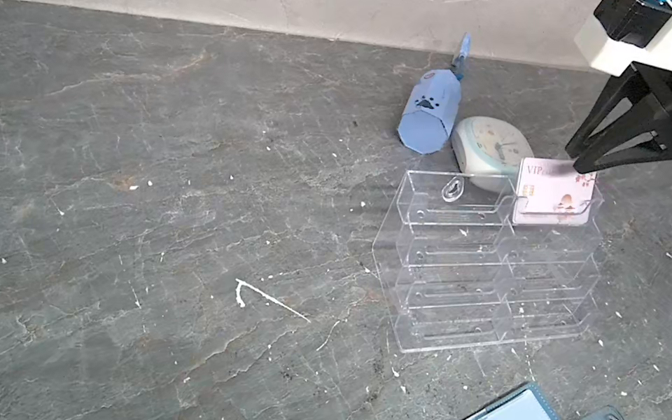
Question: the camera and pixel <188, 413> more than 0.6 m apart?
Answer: Nope.

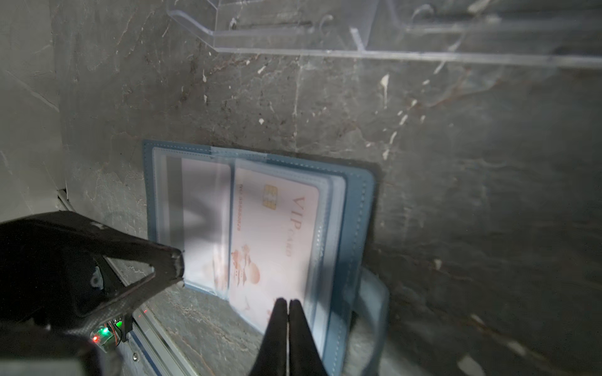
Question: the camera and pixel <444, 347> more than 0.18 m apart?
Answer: Nope.

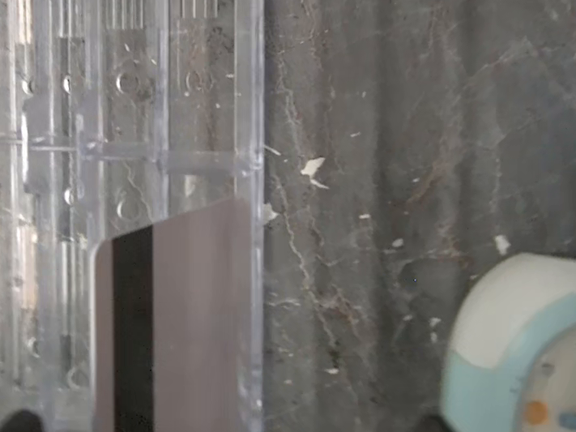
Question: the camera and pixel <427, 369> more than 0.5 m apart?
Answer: Nope.

